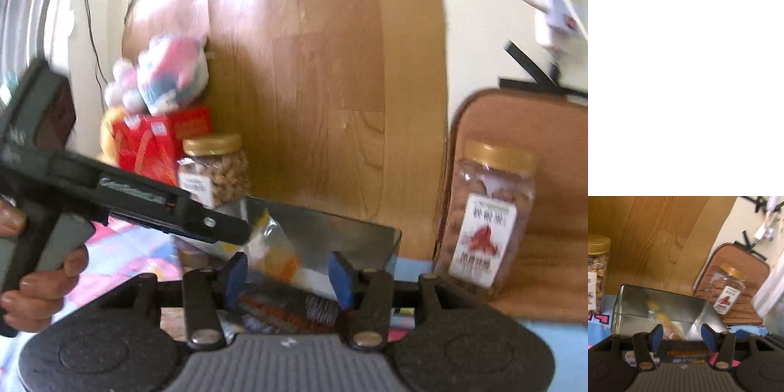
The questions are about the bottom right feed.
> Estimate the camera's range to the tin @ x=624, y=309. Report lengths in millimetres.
254 millimetres
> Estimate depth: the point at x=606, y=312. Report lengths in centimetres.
24.8 centimetres
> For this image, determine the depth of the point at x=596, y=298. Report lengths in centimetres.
20.9 centimetres
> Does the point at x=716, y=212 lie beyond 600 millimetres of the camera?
no
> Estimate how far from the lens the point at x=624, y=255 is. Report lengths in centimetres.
31.2 centimetres
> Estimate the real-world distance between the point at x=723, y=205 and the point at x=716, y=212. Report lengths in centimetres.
3.5 centimetres
